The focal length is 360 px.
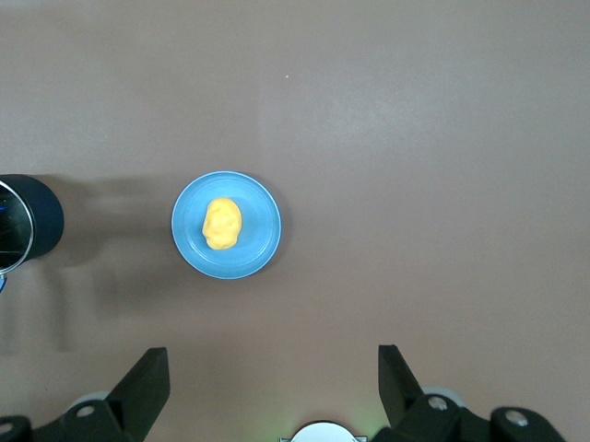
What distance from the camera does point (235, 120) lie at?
63.7 centimetres

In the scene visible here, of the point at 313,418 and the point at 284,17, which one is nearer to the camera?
the point at 284,17

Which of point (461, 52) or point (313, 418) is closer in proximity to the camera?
point (461, 52)

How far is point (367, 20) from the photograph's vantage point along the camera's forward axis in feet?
1.970

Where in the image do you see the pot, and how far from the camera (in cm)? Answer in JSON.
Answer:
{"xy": [29, 226], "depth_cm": 63.0}

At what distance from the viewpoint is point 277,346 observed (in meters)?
0.715

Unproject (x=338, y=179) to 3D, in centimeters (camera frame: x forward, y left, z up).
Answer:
(65.1, -7.5, 7.9)

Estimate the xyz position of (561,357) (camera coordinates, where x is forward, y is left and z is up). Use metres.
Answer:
(0.703, -0.526, -0.270)

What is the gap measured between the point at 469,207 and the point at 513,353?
1.028 feet

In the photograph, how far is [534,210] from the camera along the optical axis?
0.651 metres

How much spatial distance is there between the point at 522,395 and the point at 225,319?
2.043ft

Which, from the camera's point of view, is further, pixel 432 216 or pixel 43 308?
pixel 43 308

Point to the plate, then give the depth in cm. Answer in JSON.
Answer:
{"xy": [259, 250], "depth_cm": 66.4}

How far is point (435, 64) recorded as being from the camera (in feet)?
2.002

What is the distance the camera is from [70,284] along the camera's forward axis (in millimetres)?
704

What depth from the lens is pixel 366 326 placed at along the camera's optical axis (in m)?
0.702

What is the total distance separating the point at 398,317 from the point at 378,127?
36.4 cm

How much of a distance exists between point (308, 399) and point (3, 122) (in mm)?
791

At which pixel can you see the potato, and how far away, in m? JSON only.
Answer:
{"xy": [221, 224], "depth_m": 0.606}

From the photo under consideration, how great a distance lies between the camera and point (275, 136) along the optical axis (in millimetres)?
640
